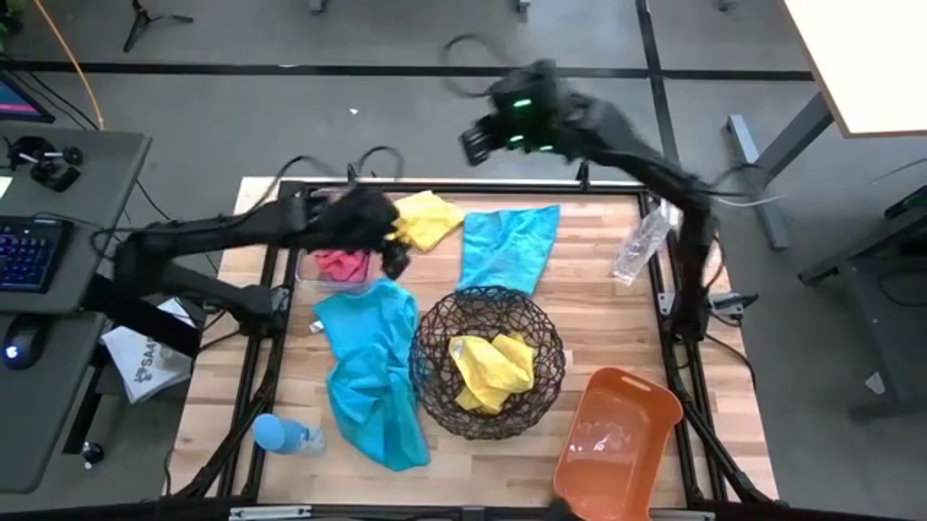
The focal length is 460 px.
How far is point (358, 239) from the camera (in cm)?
77.7
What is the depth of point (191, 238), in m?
0.66
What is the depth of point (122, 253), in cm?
68.5
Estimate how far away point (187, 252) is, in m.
0.67
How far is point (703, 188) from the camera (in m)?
0.66
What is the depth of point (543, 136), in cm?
66.7
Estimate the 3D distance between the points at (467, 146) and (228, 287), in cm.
52.0
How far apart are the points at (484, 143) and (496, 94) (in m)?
0.08
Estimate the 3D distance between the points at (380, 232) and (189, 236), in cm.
28.6
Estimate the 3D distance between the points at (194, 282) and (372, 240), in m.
0.31
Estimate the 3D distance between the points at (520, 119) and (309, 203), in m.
0.35
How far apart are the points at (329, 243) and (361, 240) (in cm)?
6.3
